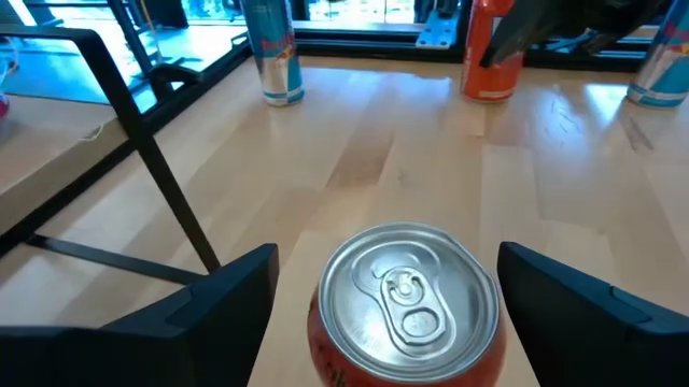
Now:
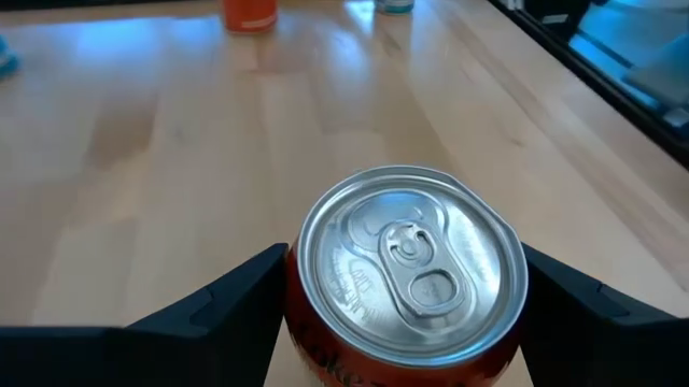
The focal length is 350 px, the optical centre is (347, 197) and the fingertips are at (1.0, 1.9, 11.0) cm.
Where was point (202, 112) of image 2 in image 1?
[426, 164]
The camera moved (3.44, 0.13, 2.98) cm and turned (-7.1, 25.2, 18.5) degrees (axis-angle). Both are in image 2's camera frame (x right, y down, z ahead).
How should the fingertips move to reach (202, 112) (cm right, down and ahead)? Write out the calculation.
Same point in image 1: (426, 164)
Lens distortion: small
Without the rotation = (426, 164) rotated by (7.1, -25.2, -18.5) degrees = (250, 120)
Parallax in x = 250 - 202 = 48 px
Pixels from centre = 250 - 347 = -97 px
Depth = (focal length × move right - pixels from centre × move ahead) / parallax = (350 × 3.44 - (-97) × 2.98) / 48 = (1204 - (-289.06)) / 48 = 1493.06 / 48 = 31.1 cm
Right of the camera = (x - centre x) × depth / focal length = (202 - 347) × 31.1 / 350 = -12.9 cm
Down from the camera = (y - centre y) × depth / focal length = (112 - 197) × 31.1 / 350 = -7.6 cm
From the fingertips = (right, down, depth) - fingertips = (-12.9, -7.6, 31.1) - (1.0, 1.9, 11.0) = (-13.9, -9.5, 20.1) cm
Between the fingers? no
